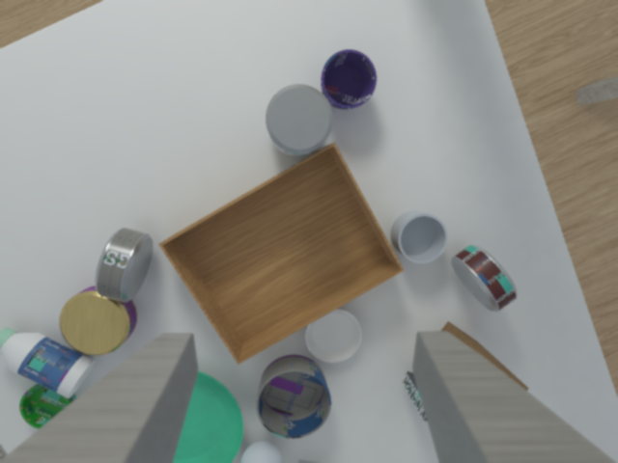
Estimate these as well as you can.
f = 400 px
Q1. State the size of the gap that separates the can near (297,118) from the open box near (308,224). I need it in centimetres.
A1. 0.4 cm

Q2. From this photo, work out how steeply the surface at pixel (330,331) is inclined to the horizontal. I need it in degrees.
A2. 0 degrees

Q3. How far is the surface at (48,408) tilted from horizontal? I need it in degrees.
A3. 0 degrees

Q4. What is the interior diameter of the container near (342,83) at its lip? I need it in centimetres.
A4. 5.8 cm

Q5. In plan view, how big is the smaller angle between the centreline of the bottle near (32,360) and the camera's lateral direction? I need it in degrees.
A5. 32 degrees

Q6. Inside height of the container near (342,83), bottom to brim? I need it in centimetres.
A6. 4.1 cm

